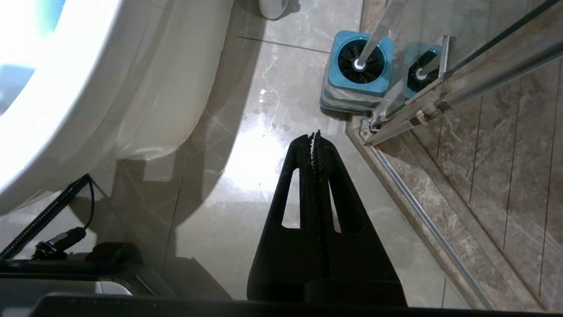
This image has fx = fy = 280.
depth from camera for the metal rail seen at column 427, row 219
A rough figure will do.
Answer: 534 mm
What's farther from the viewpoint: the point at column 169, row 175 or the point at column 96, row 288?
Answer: the point at column 169, row 175
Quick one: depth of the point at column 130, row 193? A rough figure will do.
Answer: 597 mm
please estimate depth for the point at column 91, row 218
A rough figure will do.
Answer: 591 mm
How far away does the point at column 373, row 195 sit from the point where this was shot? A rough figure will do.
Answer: 586 mm
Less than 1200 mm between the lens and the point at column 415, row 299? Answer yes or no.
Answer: yes
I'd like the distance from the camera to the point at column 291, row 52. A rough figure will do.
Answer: 620 mm
